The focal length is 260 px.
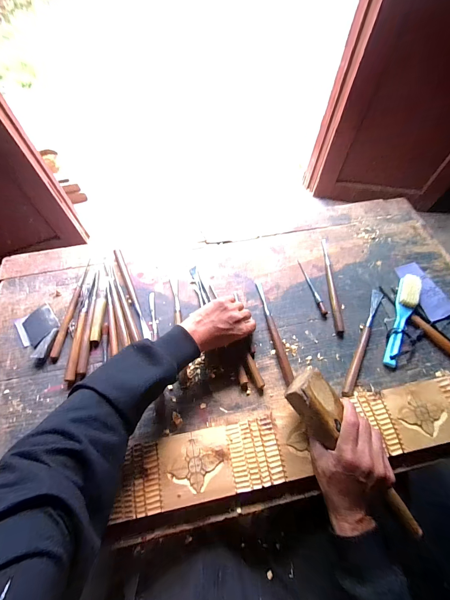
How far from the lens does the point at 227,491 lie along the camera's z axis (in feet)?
1.32

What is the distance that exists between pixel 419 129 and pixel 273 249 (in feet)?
3.82

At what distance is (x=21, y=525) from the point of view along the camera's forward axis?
221 millimetres

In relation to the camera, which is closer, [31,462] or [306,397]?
[31,462]

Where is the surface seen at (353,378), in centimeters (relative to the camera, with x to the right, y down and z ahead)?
(24.9, 15.2, 49.7)

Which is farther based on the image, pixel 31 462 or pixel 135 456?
pixel 135 456

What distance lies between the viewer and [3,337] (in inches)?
21.68

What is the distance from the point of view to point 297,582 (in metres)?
0.43

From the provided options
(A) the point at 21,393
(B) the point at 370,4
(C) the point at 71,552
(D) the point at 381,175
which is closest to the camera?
(C) the point at 71,552

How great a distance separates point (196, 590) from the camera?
0.38 metres

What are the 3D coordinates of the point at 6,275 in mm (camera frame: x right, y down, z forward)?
(-533, -59, 627)

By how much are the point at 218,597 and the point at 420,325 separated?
1.949 feet

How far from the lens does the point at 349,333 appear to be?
558 millimetres

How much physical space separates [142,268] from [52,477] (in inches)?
17.95

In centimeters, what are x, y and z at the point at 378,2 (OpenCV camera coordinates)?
(49.3, -95.4, 82.4)

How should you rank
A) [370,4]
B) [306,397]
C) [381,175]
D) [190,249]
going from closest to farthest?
[306,397] → [190,249] → [370,4] → [381,175]

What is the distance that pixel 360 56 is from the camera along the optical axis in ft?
3.06

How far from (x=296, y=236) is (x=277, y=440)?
1.590 feet

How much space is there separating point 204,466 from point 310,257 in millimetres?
508

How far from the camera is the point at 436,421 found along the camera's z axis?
1.467ft

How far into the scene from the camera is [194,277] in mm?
622

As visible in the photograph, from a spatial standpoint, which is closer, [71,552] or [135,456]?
[71,552]

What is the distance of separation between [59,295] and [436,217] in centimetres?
180.8
